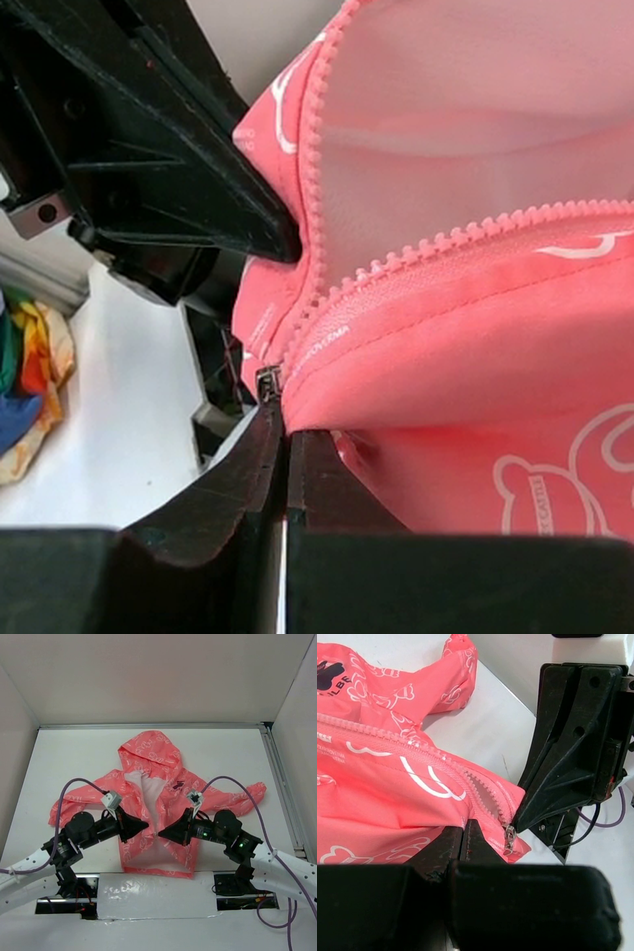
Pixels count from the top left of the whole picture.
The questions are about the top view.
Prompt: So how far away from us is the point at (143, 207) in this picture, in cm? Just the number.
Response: 19.8

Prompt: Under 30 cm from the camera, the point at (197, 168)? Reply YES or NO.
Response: YES

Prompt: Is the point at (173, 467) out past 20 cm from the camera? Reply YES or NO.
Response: YES

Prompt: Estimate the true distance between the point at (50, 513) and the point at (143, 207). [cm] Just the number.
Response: 52.0

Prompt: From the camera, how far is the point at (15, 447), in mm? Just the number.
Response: 679

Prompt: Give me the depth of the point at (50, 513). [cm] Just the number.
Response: 61.7

